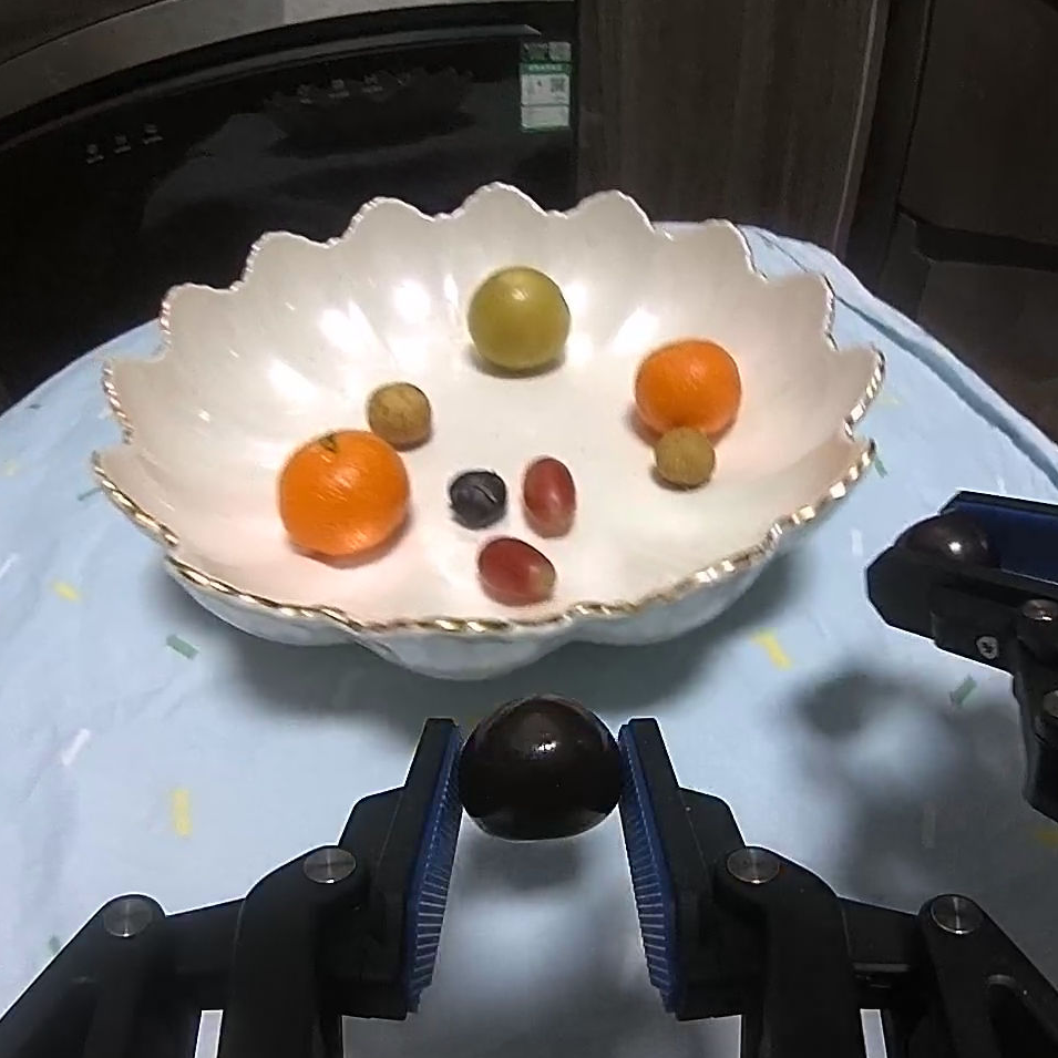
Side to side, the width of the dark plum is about 2.7 centimeters.
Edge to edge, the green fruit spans 4.5 centimeters.
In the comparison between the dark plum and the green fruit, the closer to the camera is the dark plum.
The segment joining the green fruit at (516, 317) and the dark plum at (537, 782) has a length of 22.7 centimeters.
